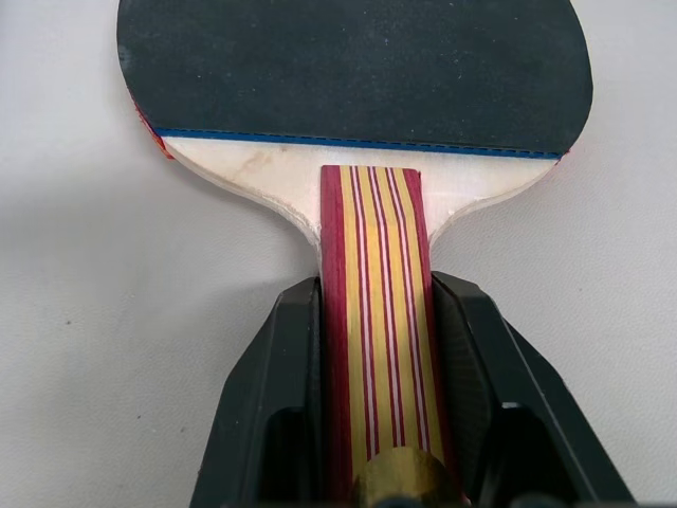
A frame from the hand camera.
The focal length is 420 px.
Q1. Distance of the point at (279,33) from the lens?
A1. 116 mm

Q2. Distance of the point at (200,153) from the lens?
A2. 103 mm

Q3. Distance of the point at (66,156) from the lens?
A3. 118 mm

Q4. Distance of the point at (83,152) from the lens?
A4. 119 mm

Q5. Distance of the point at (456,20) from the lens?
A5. 126 mm

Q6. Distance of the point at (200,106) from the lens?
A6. 106 mm

